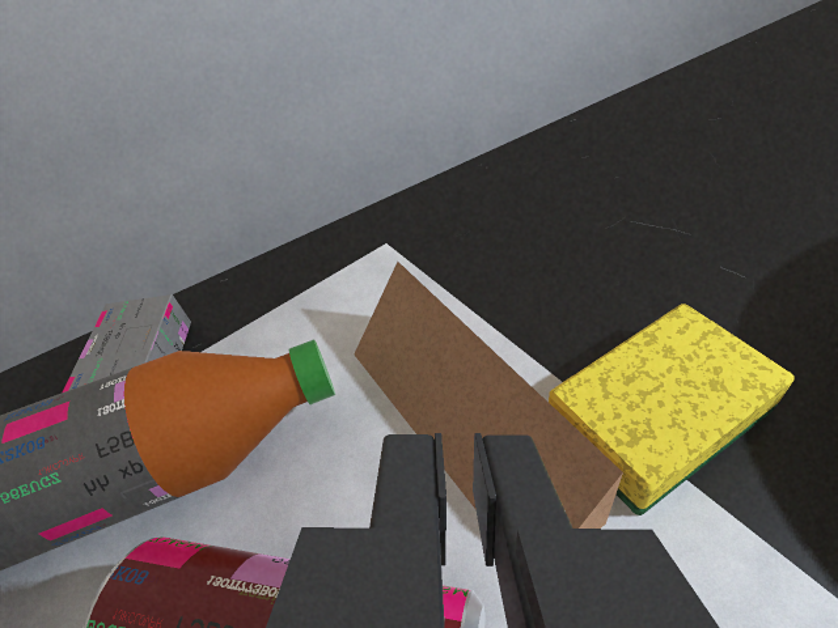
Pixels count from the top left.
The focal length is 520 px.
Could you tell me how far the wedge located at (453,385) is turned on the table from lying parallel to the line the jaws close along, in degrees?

56

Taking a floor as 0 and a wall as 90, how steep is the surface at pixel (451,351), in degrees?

50

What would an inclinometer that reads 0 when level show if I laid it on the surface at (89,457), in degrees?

40

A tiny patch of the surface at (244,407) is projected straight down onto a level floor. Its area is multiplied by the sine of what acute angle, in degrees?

34

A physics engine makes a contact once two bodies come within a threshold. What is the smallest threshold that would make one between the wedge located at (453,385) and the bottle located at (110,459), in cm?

3

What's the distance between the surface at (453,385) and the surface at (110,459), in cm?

15

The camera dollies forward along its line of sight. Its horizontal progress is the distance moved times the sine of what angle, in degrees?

43

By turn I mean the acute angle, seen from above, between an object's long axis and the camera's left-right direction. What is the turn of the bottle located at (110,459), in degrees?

21

